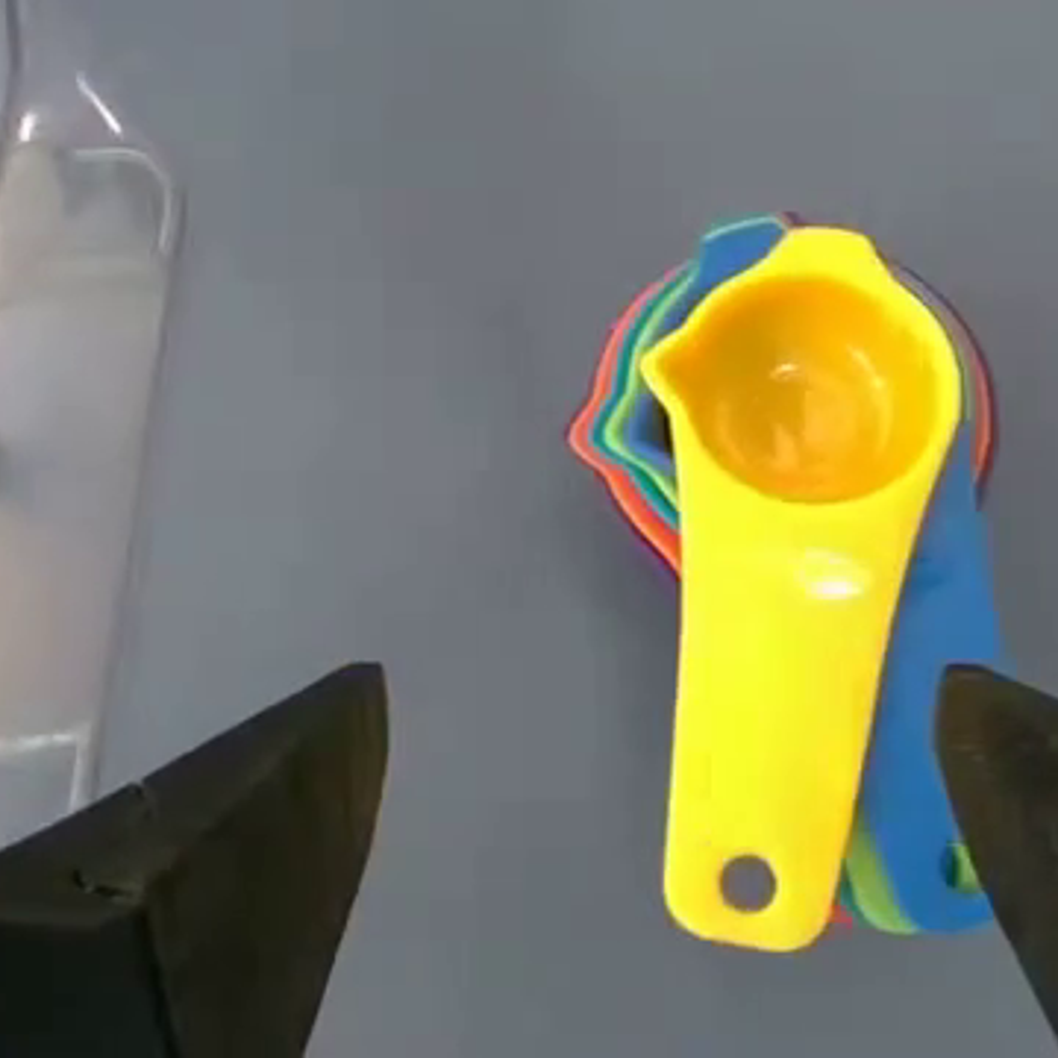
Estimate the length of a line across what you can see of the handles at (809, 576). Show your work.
Physical size ≈ 13.5 cm
Endpoints: (796, 230), (823, 920)
Size in pixels = sqrt((823 - 796)^2 + (920 - 230)^2) = 691 px
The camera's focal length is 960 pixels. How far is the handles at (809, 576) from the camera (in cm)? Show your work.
Depth = focal length * physical size / size in pixels = 960 * 13.5 / 691 = 18.8 cm
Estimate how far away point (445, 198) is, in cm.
28.6
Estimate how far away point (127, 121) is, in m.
0.305
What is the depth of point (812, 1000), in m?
0.217
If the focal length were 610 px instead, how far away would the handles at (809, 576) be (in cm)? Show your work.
Depth = focal length * physical size / size in pixels = 610 * 13.5 / 691 = 11.9 cm
